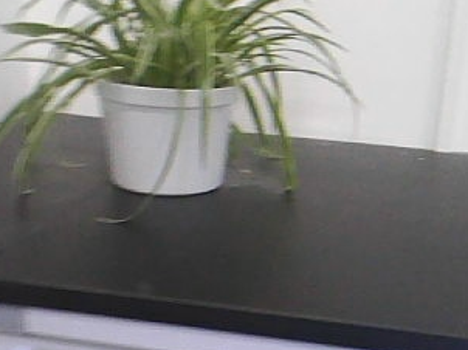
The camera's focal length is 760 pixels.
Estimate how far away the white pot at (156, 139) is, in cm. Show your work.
Actual span: about 14.1 cm
Edge pixels: (107, 137), (226, 142)
Span in pixels = sqrt((226 - 107)^2 + (142 - 137)^2) = 119 px
Distance = focal length * actual span / span in pixels = 760 * 14.1 / 119 = 90.1 cm
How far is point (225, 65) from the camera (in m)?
0.873
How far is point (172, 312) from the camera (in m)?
0.643
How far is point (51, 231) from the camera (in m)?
0.779
